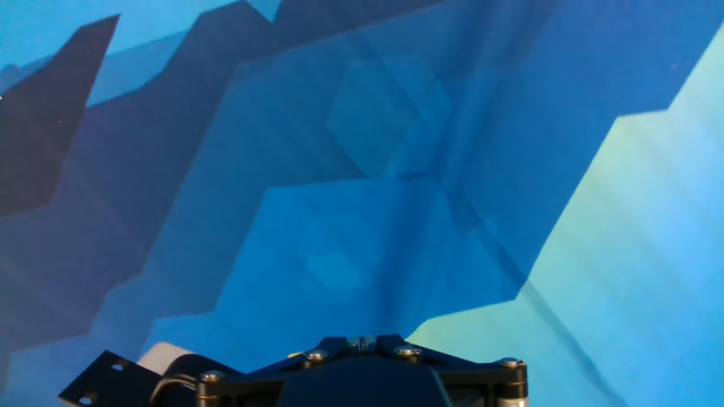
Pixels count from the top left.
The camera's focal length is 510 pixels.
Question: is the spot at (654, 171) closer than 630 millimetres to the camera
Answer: yes

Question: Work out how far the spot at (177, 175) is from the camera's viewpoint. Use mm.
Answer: 370 millimetres

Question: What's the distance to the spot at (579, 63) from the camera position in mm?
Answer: 335 millimetres

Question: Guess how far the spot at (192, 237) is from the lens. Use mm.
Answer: 381 millimetres

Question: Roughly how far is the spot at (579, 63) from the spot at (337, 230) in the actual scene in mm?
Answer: 198 millimetres

